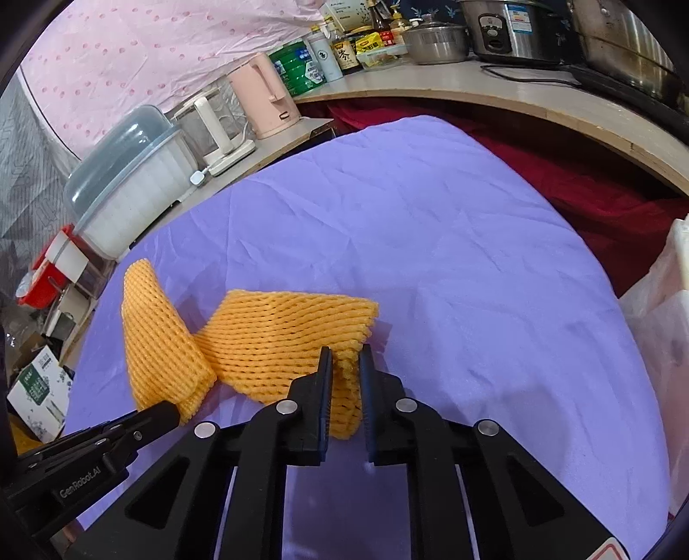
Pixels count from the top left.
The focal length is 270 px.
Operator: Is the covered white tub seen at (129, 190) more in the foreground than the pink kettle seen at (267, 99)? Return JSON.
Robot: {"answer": true}
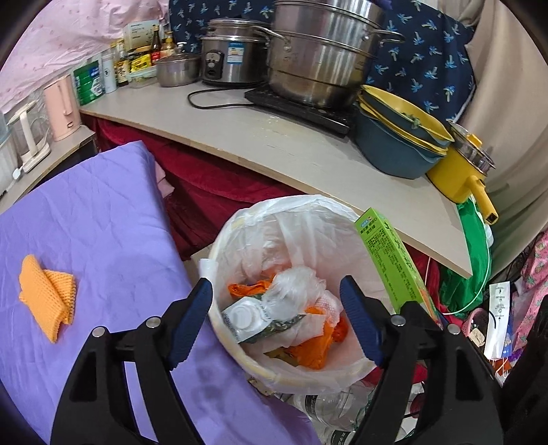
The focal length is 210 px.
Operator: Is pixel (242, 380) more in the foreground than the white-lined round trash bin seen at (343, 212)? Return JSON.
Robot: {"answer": true}
